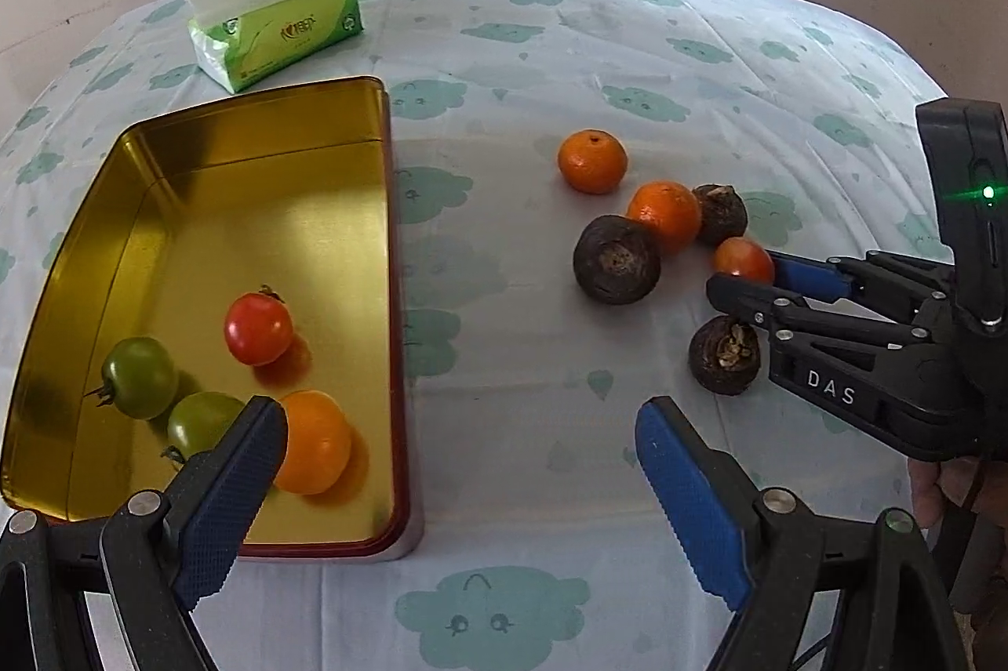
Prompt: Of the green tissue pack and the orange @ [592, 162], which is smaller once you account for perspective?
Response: orange

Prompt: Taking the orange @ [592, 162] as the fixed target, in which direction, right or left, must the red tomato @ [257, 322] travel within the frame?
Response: right

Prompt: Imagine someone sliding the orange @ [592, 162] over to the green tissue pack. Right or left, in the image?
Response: left

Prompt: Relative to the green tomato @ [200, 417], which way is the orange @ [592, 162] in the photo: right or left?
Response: right

